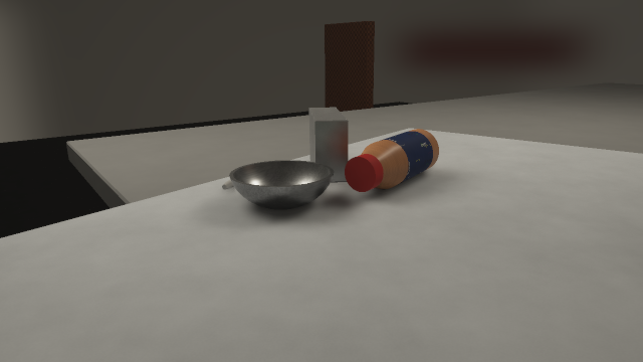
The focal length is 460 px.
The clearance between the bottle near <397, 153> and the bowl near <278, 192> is 11 millimetres.
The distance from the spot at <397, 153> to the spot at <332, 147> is 64 millimetres.
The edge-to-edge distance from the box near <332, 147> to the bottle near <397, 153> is 15 millimetres.
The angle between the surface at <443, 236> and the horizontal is 0 deg.
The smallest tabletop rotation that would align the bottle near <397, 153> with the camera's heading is 36 deg.
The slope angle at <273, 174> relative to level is 56 deg.
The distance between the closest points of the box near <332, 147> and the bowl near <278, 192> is 19 millimetres.
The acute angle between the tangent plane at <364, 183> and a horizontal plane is 90 deg.
